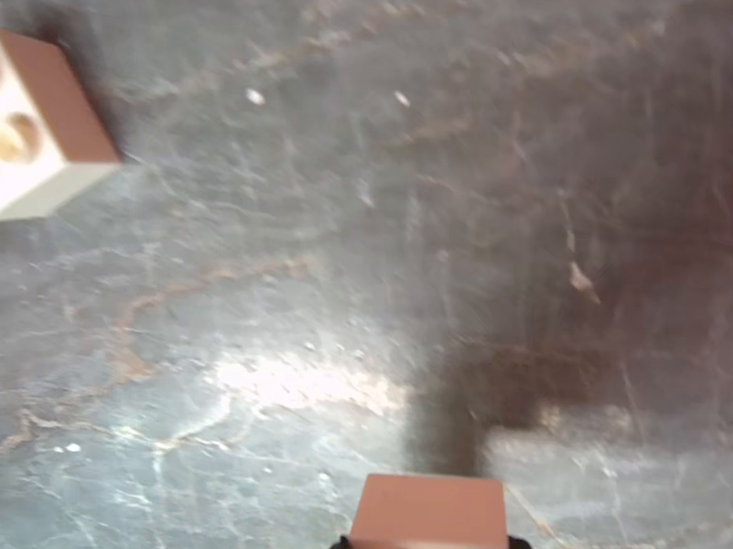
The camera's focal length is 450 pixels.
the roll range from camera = No roll visible
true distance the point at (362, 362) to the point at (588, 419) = 6.7 centimeters
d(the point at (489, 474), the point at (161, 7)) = 14.8 centimeters
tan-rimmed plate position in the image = Tan-rimmed plate not visible
